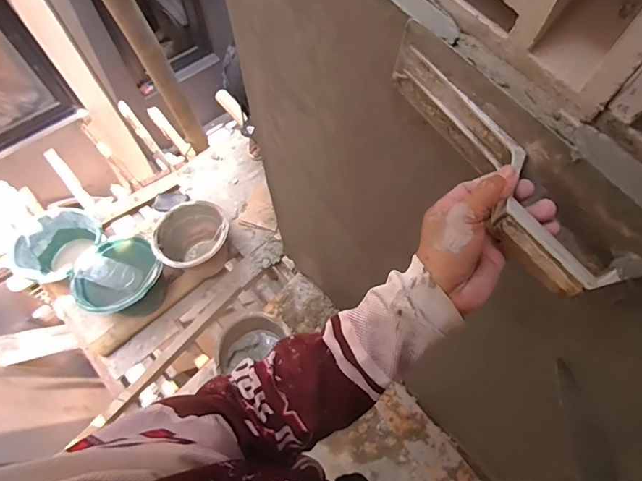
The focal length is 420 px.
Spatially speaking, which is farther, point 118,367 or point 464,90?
point 118,367

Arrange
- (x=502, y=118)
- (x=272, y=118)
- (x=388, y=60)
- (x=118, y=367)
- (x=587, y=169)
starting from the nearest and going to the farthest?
1. (x=587, y=169)
2. (x=502, y=118)
3. (x=388, y=60)
4. (x=272, y=118)
5. (x=118, y=367)

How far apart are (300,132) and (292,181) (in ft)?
0.702

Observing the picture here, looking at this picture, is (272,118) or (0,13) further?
(0,13)

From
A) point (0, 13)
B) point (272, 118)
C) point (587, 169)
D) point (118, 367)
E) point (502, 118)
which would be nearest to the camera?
point (587, 169)

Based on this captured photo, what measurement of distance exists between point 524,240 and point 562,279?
4.1 cm

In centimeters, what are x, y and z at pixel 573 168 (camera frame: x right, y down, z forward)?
(19.7, -5.6, 31.2)

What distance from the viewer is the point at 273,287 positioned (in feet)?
4.984

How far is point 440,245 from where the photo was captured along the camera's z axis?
32.0 cm

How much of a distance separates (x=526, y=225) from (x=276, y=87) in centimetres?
47.5

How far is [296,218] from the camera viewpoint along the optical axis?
1116 mm

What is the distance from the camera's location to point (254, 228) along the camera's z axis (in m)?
1.517

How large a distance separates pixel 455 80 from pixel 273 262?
118.8 cm

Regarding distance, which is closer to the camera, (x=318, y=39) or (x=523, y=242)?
(x=523, y=242)

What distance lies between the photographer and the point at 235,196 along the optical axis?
5.245 feet

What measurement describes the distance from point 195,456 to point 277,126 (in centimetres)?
60.2

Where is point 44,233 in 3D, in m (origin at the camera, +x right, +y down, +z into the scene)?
(-0.891, -0.021, 1.441)

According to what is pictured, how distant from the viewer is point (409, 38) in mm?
372

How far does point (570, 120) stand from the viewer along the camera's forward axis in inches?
12.41

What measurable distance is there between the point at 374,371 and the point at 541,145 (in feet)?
0.749

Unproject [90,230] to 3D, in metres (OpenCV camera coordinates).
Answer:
(-0.774, -0.035, 1.493)

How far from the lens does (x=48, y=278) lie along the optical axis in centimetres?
137.9

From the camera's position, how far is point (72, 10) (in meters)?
2.334
